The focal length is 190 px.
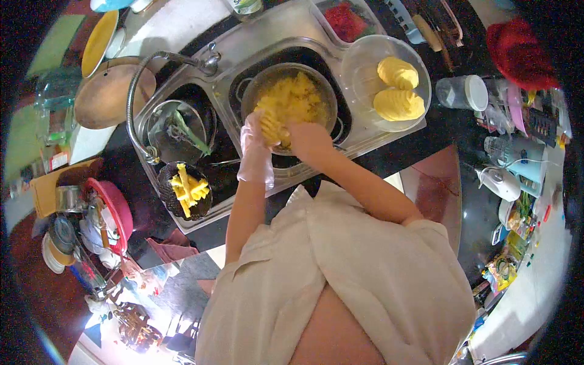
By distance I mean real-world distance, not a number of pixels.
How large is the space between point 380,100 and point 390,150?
15.0cm

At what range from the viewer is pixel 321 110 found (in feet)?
1.744

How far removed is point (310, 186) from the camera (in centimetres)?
49.2

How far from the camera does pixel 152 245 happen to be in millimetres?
647

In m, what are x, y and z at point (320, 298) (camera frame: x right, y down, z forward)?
(0.034, 0.131, 0.190)

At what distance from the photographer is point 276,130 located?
41.9cm

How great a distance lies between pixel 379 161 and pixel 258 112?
0.336 meters

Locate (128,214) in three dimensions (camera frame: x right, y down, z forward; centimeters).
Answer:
(-75.2, 12.6, 61.1)

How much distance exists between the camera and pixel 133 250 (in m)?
0.677

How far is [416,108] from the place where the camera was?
0.282m

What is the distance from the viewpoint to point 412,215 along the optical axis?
31.5 cm

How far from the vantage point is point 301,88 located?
50.0 cm

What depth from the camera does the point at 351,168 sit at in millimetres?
351

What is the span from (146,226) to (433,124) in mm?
1110

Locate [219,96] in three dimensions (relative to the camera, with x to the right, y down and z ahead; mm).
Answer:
(-195, -244, 441)
